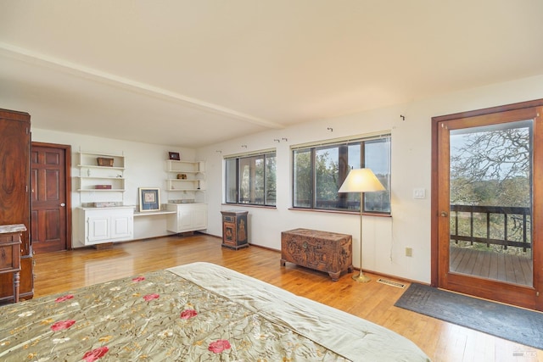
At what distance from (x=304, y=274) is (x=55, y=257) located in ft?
14.6

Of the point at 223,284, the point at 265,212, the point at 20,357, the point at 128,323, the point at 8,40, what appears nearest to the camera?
the point at 20,357

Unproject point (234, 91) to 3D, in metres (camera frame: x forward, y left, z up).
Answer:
(2.99, 0.43, 1.06)

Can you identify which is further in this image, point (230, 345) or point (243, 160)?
point (243, 160)

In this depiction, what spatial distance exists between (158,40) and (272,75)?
3.52 ft

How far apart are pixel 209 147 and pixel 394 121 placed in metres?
4.53

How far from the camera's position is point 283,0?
1554 mm

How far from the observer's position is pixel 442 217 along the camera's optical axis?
308 centimetres

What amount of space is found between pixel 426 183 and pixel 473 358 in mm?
1912

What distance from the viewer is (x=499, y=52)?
84.0 inches

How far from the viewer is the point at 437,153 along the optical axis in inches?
122

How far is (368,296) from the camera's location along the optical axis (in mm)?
2871

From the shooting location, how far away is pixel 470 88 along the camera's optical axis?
9.48 feet

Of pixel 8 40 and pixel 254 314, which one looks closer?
pixel 254 314

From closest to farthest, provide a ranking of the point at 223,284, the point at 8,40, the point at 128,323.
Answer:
1. the point at 128,323
2. the point at 223,284
3. the point at 8,40

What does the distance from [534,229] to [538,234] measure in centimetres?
5

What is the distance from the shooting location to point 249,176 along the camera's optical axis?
564cm

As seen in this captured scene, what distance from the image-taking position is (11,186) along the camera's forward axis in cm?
280

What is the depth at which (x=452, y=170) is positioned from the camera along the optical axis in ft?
9.93

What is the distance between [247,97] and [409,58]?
1.79 metres

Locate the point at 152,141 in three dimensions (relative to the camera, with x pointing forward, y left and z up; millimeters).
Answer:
(5902, 2769, 926)

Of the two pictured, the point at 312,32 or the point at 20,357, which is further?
the point at 312,32

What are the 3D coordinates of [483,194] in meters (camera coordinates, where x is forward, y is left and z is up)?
(2.87, -2.39, -0.15)
